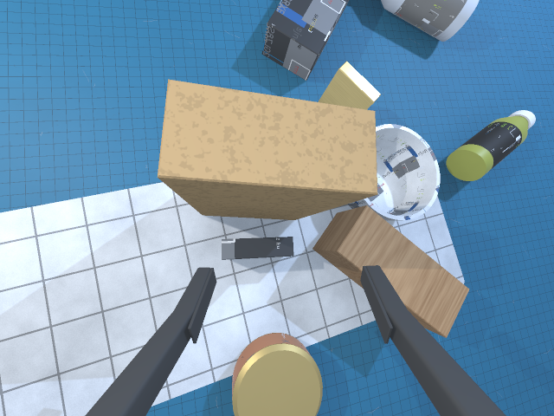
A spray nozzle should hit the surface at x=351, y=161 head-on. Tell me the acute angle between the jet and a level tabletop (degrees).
Around 90 degrees.
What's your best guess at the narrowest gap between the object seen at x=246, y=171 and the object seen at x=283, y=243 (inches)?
Around 0.8 inches.
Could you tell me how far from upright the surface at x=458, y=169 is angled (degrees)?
Around 0 degrees.
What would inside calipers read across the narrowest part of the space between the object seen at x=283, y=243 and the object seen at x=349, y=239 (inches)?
Around 1.3 inches.
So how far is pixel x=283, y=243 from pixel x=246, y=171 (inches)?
Around 5.3 inches.
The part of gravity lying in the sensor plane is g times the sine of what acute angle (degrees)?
Around 14 degrees.
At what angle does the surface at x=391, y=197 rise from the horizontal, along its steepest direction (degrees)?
Around 0 degrees.
